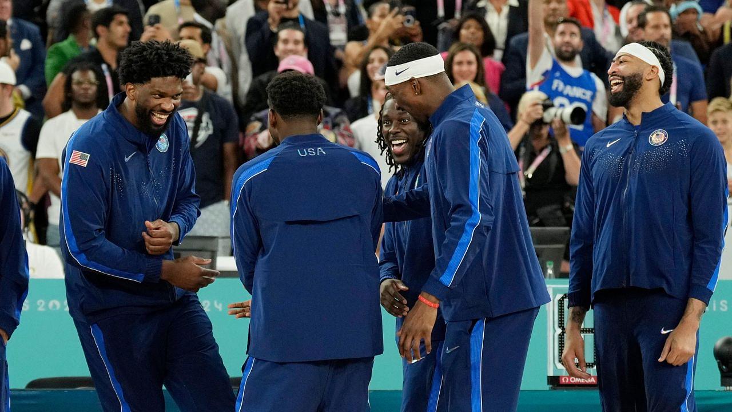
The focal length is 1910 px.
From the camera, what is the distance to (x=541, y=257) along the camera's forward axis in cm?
1340

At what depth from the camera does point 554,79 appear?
59.6 feet

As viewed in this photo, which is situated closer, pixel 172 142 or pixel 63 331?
pixel 172 142

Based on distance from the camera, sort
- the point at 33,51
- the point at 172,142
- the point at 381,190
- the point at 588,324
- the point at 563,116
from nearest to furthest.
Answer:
1. the point at 381,190
2. the point at 172,142
3. the point at 588,324
4. the point at 563,116
5. the point at 33,51

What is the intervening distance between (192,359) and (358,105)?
9.18m

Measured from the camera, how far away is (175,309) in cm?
952

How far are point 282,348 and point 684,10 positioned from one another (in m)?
14.1

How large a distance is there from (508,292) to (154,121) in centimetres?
208

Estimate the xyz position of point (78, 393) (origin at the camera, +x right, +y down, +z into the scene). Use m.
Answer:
(-1.74, 1.13, 11.57)

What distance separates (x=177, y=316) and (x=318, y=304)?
6.35ft

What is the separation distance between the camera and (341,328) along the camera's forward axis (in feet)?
25.2

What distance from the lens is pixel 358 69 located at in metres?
19.2

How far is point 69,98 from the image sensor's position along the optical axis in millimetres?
17297

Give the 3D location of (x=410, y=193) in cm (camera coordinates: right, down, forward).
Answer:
(21, -6, 881)

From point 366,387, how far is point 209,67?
10948 millimetres

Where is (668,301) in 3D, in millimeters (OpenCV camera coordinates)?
(1359, 428, 8609)

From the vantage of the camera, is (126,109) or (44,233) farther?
(44,233)

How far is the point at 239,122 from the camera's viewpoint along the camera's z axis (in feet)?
61.0

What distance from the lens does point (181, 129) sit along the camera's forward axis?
9766 mm

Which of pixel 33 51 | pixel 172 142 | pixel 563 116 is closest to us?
pixel 172 142

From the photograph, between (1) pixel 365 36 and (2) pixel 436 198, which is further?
(1) pixel 365 36

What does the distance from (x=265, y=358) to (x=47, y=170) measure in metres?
9.59

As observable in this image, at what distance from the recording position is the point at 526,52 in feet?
61.3
